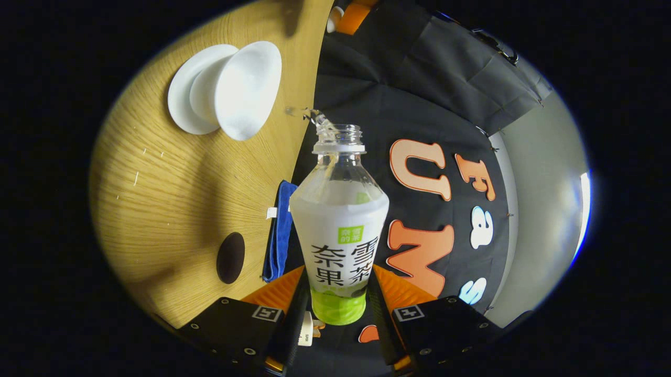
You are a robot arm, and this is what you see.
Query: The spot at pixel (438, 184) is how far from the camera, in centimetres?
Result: Around 62.8 cm.
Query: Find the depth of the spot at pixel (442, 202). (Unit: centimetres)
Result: Around 60.5 cm.
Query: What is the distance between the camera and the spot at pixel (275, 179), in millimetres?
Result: Around 401 mm.
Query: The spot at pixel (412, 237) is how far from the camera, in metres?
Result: Around 0.544 m.
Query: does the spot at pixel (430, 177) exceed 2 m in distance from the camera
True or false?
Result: False.
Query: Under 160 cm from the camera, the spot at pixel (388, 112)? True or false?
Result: True.
